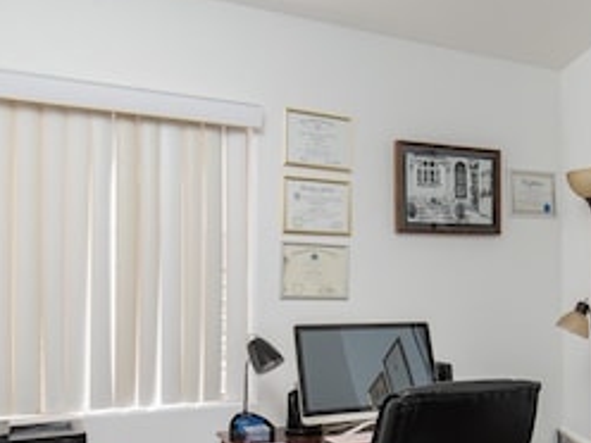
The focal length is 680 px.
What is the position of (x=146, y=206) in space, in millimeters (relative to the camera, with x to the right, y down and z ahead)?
(-560, -47, 2910)

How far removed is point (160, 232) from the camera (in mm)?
2921

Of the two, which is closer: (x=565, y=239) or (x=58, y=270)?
(x=58, y=270)

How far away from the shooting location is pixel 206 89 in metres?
3.03

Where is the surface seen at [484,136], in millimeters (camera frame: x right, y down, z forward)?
(995, -439, 3467)

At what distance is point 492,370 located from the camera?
10.9 feet

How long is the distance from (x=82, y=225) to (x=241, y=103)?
810 mm

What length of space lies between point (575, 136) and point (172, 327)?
225 cm

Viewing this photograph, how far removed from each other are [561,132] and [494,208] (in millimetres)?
635

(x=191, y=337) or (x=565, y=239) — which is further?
(x=565, y=239)

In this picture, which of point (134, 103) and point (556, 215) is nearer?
point (134, 103)

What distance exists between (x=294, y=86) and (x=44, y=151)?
40.9 inches

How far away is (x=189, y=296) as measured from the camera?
2.93 metres

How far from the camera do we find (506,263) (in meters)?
3.42

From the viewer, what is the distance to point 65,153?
9.33 ft

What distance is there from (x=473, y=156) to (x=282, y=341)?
134cm

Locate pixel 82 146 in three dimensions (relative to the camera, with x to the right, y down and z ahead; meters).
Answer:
(-0.78, -0.27, 2.87)

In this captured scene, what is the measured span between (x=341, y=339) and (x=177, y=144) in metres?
1.05

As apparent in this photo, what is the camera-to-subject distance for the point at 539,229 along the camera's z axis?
350cm

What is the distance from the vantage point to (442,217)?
330 cm

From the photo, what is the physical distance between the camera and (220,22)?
3.08 metres
